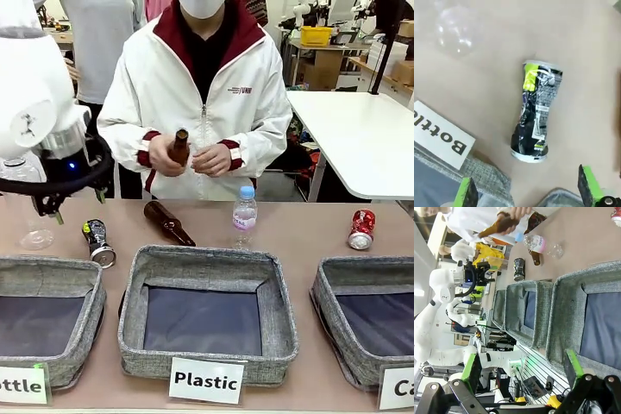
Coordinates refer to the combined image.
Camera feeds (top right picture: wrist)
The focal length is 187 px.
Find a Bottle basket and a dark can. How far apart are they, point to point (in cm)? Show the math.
Bottle basket: at (487, 174), depth ≈ 24.9 cm
Dark can: at (535, 116), depth ≈ 23.9 cm
Gap in the image plane ≈ 10.2 cm
Depth gap = 24.9 - 23.9 = 1.0 cm
Total distance = √(gap in the image plane² + depth gap²) = √(10.2² + 1.0²) = 10.2 cm
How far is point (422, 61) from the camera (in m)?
0.25
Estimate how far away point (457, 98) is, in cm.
26.6
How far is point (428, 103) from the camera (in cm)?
26.2
